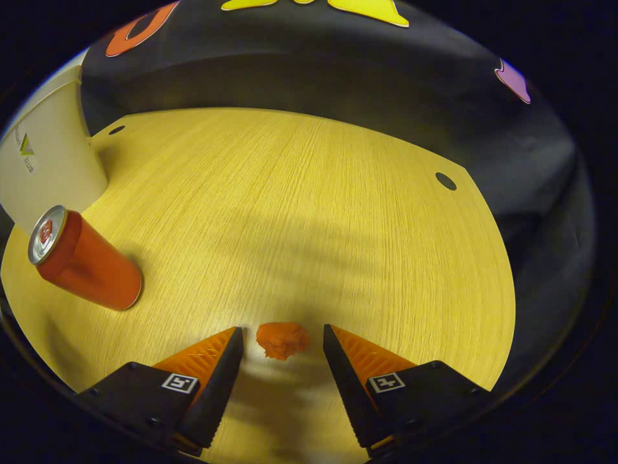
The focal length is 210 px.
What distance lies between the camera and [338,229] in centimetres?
21.7

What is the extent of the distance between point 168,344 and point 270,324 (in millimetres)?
90

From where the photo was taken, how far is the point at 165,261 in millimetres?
159

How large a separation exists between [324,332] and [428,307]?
121mm

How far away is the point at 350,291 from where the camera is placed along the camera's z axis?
0.175m

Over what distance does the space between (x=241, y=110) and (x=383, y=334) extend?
1.695 ft

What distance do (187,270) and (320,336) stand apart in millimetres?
132

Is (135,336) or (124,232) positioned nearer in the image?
(135,336)

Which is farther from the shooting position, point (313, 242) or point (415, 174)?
point (415, 174)

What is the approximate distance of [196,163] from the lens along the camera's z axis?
24.4 centimetres

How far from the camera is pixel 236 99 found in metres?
0.363

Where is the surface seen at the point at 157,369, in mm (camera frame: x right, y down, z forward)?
(-70, 76, 57)

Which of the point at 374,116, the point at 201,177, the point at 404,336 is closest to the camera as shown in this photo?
the point at 404,336

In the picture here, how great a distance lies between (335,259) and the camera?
0.636 ft

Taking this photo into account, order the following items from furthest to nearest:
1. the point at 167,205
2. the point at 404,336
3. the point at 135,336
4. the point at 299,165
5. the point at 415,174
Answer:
the point at 415,174 → the point at 299,165 → the point at 167,205 → the point at 404,336 → the point at 135,336

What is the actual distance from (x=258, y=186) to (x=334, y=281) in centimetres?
15.0

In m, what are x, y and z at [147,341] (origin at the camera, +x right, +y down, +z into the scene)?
(-0.131, 0.103, 0.108)

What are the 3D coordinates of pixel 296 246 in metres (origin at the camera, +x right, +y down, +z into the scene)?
(-0.012, 0.016, 0.196)

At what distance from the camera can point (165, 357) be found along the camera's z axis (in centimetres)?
10.4

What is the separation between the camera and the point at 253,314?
0.147 m

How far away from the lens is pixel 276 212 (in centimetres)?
21.7

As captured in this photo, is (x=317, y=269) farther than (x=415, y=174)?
No

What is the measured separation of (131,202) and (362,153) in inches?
14.35
